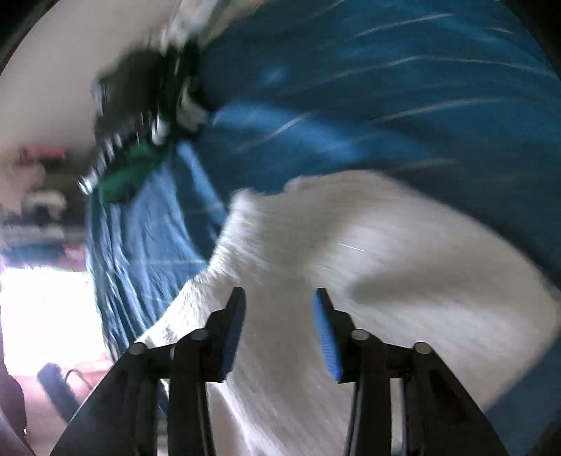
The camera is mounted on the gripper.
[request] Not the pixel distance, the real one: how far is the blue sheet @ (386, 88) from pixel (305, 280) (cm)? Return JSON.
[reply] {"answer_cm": 19.7}
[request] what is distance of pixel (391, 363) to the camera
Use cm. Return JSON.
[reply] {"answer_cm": 6.4}
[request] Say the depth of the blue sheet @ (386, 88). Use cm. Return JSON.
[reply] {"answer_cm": 15.7}
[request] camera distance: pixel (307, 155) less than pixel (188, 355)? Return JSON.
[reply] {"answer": false}
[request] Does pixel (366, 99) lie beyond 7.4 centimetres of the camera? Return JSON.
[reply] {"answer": true}
